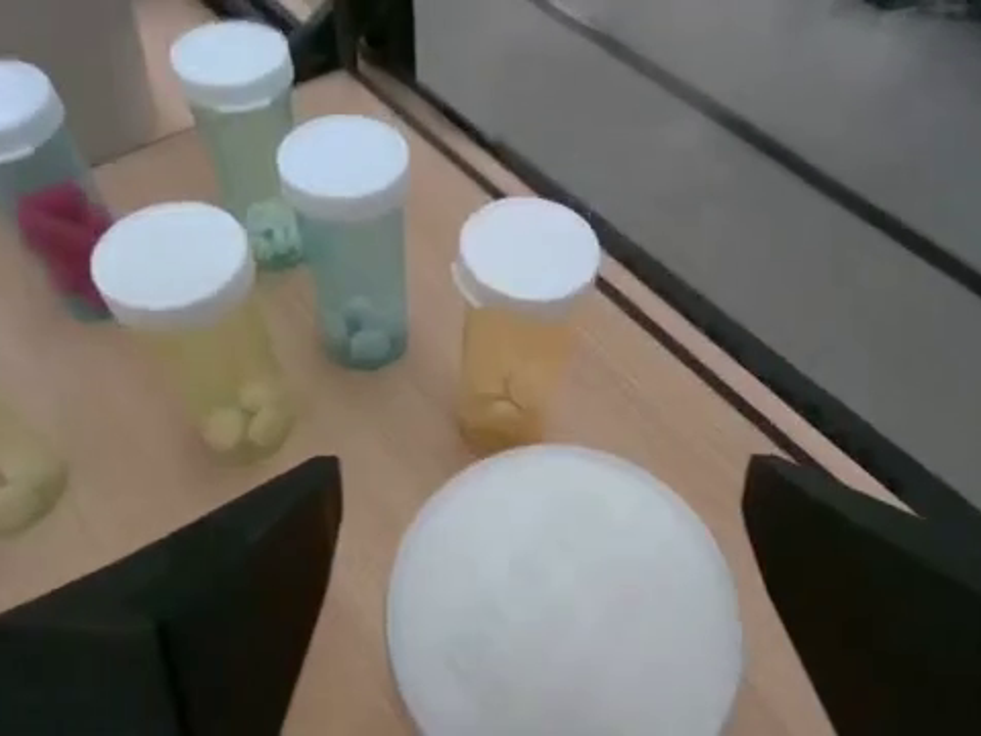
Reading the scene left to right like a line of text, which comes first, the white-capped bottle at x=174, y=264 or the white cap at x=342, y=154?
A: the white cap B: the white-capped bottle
B
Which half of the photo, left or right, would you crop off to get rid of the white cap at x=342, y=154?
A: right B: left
B
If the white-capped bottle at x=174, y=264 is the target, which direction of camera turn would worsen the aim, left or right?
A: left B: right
B
